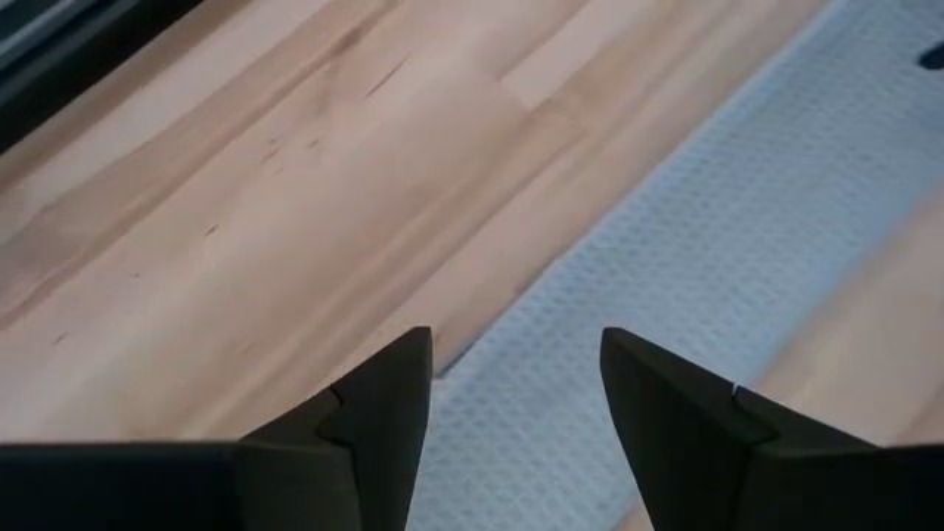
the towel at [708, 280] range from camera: 8.9 in
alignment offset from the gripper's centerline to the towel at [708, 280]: right 4.0 in, then down 1.1 in
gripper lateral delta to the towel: right 4.0 in
